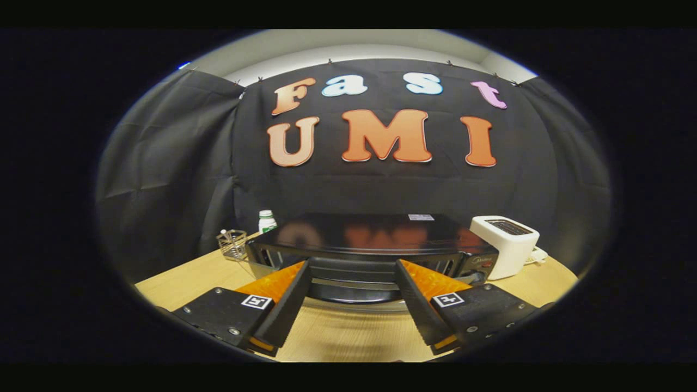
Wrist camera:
### Could you check if the spot at pixel (x=340, y=329) is closer to the camera than 520 mm?
Yes.

### In this picture, how far from the camera is the white bottle seen at (x=266, y=221)?
About 511 mm.

### Give an estimate of the distance between the white bottle seen at (x=266, y=221) and the spot at pixel (x=314, y=147).
About 505 mm.

### In this picture, how far from the camera is the spot at pixel (x=278, y=208)?
About 973 mm.

### Estimate the true distance between the spot at pixel (x=421, y=246) and the spot at pixel (x=278, y=208).
About 910 mm.

### Say the depth of the spot at pixel (x=386, y=140).
About 739 mm.

### Estimate how far from the lens the spot at pixel (x=325, y=171) is.
About 845 mm.

